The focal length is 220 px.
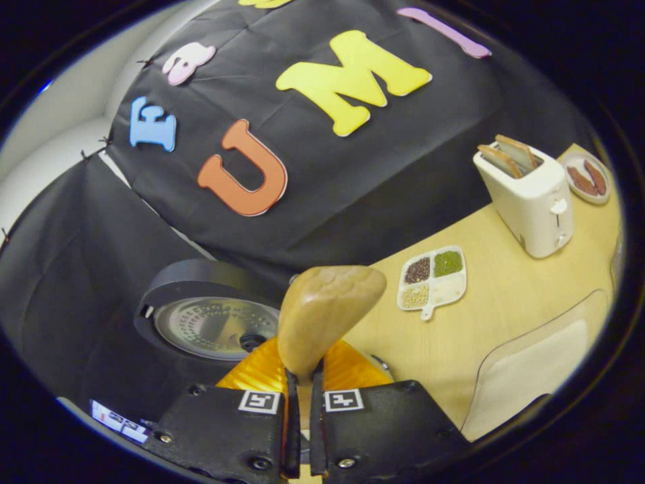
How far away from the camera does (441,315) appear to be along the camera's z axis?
36.2 cm

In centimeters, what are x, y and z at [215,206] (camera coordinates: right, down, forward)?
(-37.8, -14.6, 69.6)

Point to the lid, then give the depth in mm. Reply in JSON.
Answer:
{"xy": [212, 326], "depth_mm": 219}

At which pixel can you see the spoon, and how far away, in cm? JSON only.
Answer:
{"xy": [330, 309], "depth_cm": 7.4}

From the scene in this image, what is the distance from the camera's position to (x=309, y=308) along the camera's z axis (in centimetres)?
7.3

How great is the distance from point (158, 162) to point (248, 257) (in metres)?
0.59

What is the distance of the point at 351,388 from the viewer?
2.92 inches

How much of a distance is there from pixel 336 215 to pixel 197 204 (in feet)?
1.69

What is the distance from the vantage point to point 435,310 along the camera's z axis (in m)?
0.38

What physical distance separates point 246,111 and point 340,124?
0.28 meters

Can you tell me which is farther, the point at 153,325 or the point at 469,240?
the point at 469,240

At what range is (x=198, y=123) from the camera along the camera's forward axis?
0.53 meters

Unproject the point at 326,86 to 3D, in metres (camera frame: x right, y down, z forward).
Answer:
(0.028, -0.468, 0.434)

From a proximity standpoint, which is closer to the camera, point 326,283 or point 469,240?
point 326,283

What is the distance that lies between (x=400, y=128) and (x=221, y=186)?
58.8cm

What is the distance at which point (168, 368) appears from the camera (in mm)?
529

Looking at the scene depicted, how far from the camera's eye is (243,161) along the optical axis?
0.59 metres

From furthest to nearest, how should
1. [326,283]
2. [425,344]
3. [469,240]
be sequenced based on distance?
[469,240] > [425,344] > [326,283]

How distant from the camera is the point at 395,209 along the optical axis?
0.60 meters
